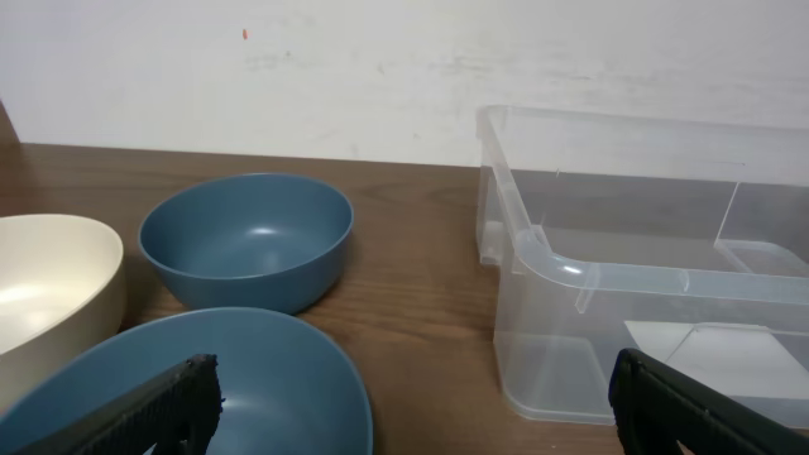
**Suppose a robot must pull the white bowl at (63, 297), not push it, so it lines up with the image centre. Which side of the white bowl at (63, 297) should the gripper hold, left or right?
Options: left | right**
right

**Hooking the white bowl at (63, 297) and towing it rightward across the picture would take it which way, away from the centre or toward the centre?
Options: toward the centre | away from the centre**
toward the centre

